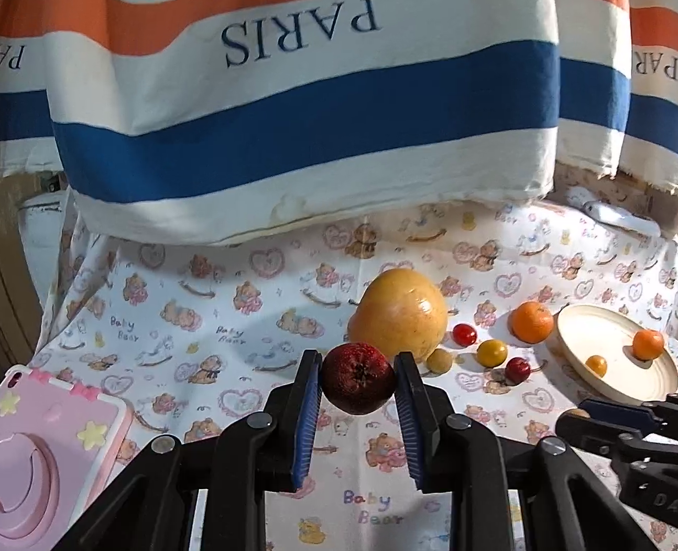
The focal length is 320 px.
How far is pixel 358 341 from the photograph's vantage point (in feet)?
0.821

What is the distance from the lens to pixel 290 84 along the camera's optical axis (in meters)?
0.206

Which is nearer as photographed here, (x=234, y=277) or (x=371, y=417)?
(x=371, y=417)

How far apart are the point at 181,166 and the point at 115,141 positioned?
63mm

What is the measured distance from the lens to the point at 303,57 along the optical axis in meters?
0.199

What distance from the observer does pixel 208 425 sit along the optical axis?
0.209 meters

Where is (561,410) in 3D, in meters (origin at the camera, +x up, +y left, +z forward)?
(-0.124, -0.203, 0.224)

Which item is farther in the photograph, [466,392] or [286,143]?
[466,392]

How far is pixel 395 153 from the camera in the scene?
0.714 feet

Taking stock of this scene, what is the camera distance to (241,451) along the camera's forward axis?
6.6 cm

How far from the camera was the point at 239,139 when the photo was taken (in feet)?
0.716

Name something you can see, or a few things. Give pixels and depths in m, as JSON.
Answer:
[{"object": "dark red fruit", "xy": [359, 384], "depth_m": 0.106}]

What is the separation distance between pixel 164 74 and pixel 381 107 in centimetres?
17.1

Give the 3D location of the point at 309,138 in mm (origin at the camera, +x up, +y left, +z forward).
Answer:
(100, 22, 218)

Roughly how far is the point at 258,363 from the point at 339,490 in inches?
5.51

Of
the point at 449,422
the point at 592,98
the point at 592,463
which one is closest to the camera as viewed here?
the point at 449,422

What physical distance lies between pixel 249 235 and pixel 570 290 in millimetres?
377

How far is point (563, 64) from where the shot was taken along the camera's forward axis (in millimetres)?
195
